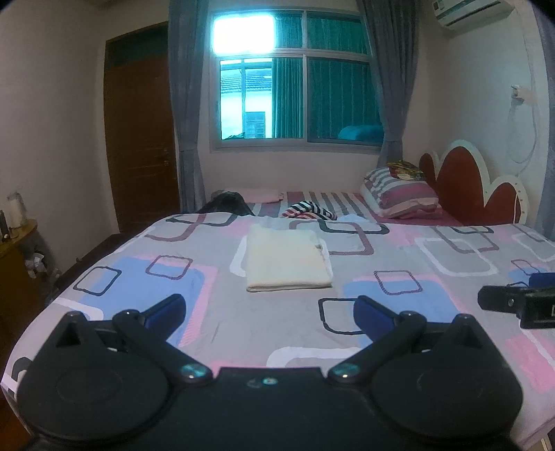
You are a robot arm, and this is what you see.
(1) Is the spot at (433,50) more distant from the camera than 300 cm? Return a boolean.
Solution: False
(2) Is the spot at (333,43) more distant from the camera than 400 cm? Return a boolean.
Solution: False
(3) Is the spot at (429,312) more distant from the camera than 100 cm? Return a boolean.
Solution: False
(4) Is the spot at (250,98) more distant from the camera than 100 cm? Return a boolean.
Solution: True
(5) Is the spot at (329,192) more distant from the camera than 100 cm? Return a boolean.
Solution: True
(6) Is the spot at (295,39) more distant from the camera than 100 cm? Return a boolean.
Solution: True
